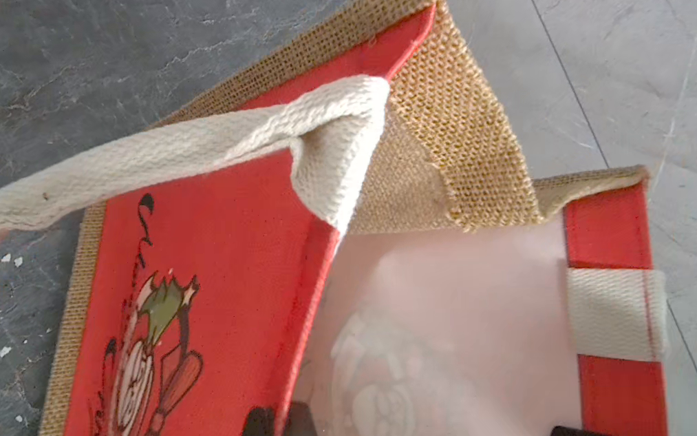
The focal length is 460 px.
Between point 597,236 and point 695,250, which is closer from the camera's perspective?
point 597,236

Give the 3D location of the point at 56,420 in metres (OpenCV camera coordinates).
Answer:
(-0.163, 0.105, 0.245)

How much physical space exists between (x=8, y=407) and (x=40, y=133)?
0.172 meters

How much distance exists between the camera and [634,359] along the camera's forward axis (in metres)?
0.212

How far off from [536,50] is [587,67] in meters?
0.056

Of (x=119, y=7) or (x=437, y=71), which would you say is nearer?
(x=437, y=71)

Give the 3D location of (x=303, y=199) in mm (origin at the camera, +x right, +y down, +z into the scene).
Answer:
(-10, -4, 96)

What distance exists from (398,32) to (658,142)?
0.513 meters

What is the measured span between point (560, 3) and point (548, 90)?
0.090 metres

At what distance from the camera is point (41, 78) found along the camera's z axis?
1.029ft

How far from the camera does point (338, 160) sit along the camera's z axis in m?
0.092

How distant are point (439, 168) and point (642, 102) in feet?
1.536

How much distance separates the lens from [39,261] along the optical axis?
0.942ft

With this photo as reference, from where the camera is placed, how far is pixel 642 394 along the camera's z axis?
0.691 ft

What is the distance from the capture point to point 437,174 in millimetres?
153

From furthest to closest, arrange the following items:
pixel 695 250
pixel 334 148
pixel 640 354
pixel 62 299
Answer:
pixel 695 250 → pixel 62 299 → pixel 640 354 → pixel 334 148

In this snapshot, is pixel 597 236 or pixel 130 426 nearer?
pixel 130 426

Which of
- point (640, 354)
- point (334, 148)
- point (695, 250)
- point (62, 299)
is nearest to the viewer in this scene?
point (334, 148)

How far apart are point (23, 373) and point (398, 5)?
30.1cm

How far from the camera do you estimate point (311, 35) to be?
0.119 meters

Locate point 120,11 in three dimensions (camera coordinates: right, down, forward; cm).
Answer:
(-20.3, -17.2, 37.4)

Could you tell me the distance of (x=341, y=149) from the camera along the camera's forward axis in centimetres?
9.2

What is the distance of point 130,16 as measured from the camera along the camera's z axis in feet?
1.244
